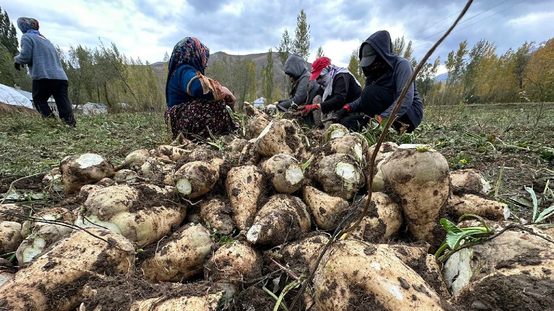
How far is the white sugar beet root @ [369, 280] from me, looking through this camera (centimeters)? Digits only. 42.1
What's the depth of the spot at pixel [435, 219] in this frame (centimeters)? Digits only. 57.3
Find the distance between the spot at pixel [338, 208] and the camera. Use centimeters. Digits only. 60.5
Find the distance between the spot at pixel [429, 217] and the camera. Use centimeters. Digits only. 57.0
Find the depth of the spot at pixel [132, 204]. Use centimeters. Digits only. 58.5
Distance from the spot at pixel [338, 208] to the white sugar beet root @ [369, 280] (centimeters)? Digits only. 19.9
